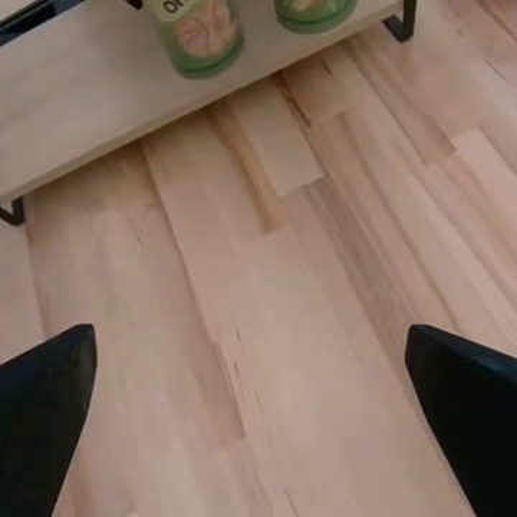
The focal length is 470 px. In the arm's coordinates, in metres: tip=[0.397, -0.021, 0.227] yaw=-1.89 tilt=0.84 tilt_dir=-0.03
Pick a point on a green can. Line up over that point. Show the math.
Green can: pixel (200, 29)
Where the gripper would land: (337, 430)
Gap right in the picture ≈ -0.067 m
Gap up in the picture ≈ 0.299 m
Picture right, in the arm's axes = (cos(yaw), sin(yaw)) = (cos(-1.89), sin(-1.89)) = (-0.314, -0.949)
Picture up, in the arm's axes = (-sin(yaw), cos(yaw)) = (0.949, -0.314)
Move = gap right · picture right + gap up · picture up = -0.067 · (-0.314, -0.949) + 0.299 · (0.949, -0.314) = (0.305, -0.030) m
New position = tip + move = (0.397, -0.021) + (0.305, -0.030) = (0.702, -0.051) m
Distance to move = √(0.305² + (-0.030)²) = 0.306 m
Lined up before the move (within 0.02 m)? 0.306 ≥ 0.02, so no
